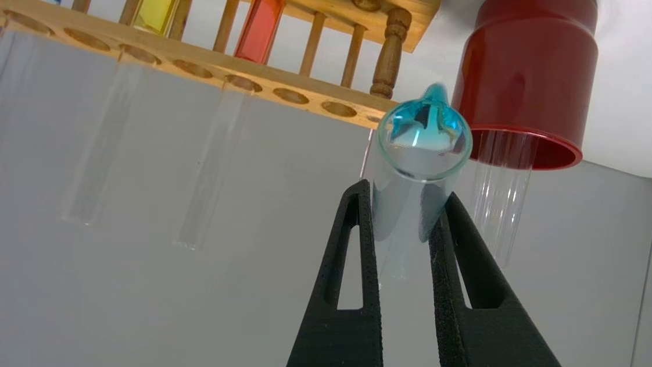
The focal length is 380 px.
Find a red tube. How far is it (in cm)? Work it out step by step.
Position in the image: (525, 77)
Opposite edges: (460, 68), (591, 88)
Apparent span = sqrt((591 - 460)^2 + (88 - 68)^2) = 133 px
Real span: about 7.3 cm
Distance = focal length * real span / apparent span = 380 * 7.3 / 133 = 20.9 cm
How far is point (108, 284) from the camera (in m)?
0.395
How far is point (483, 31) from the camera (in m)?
0.219
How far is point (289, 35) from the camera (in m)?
0.336
